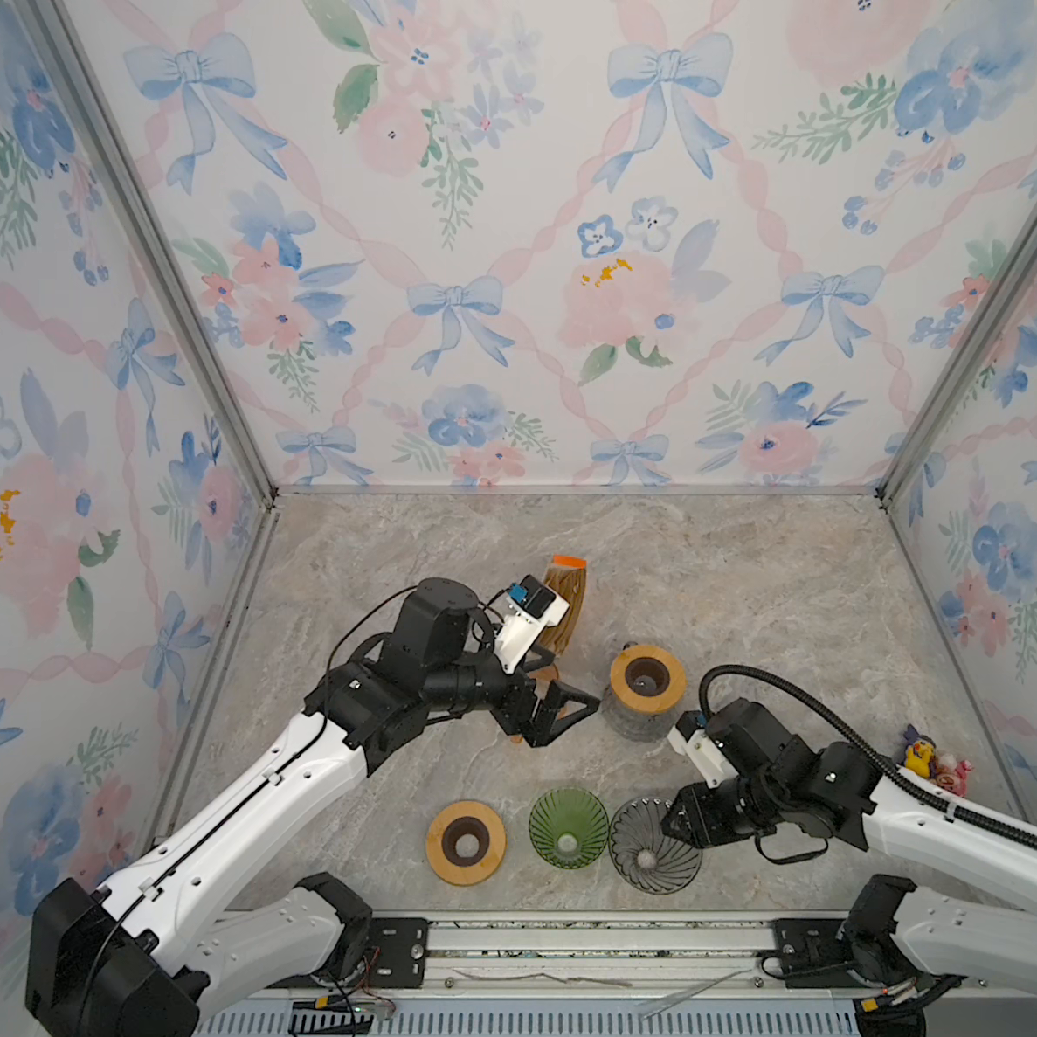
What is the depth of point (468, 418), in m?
1.17
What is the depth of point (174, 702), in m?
0.99
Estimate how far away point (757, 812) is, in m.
0.68
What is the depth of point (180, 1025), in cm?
42.8
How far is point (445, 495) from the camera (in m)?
1.24
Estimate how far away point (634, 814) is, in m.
0.80
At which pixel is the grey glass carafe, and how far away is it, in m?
(634, 724), 0.897 m
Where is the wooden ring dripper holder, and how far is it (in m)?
(663, 701), 0.854 m
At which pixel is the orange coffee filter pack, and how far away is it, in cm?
(566, 577), 101.0 cm
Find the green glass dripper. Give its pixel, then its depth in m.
(569, 828), 0.832 m
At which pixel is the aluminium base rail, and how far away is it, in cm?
(484, 983), 74.1 cm
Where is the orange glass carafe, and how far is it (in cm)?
(544, 680), 64.1 cm
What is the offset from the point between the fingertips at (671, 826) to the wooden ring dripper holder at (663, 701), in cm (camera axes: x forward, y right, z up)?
5.5, 0.1, 14.2
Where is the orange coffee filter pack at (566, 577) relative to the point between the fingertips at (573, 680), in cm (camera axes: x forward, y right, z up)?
28.9, 0.4, 10.6
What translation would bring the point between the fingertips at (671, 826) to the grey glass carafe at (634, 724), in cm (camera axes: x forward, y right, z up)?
9.8, -3.1, 10.0
